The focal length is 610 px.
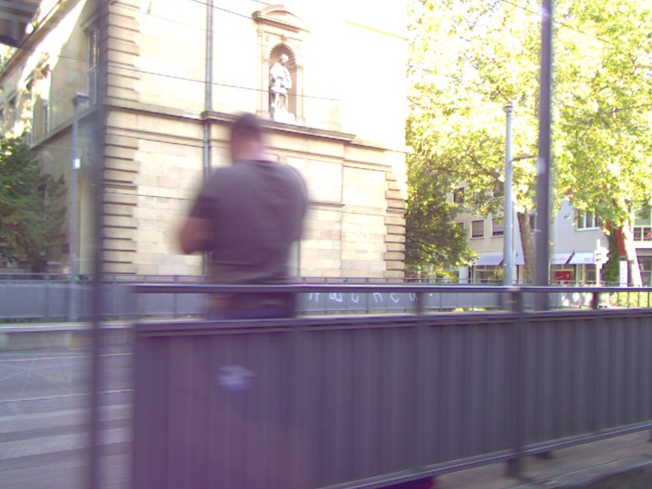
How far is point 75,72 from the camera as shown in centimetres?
196

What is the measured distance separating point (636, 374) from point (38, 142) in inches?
966

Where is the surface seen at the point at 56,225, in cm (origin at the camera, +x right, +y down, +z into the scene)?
(-1005, -67, 2183)

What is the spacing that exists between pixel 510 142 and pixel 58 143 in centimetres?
1655

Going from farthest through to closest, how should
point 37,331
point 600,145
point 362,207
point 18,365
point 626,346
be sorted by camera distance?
point 600,145
point 362,207
point 37,331
point 18,365
point 626,346

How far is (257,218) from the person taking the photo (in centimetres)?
237

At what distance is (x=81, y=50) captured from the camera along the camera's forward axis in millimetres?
1957

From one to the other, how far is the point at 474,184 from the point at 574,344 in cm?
3270

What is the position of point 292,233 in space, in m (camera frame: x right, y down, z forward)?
(-0.14, -0.04, 2.49)

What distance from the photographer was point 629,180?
3385 centimetres

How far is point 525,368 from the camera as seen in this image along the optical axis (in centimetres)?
338

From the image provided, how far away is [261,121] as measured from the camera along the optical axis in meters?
2.51

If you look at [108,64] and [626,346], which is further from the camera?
[626,346]

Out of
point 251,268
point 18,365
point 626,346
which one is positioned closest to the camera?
point 251,268

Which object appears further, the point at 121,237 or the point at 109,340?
the point at 121,237

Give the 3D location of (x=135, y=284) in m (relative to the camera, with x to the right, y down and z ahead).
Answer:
(-0.65, 0.13, 2.04)

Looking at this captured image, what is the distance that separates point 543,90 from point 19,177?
21.8 meters

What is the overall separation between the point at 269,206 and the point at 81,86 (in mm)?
803

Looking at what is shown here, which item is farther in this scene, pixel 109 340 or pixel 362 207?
pixel 362 207

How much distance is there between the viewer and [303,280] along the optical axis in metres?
2.46

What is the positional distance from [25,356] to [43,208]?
14.4 m

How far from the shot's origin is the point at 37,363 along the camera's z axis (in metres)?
7.86

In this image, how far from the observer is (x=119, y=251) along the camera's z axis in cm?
1853
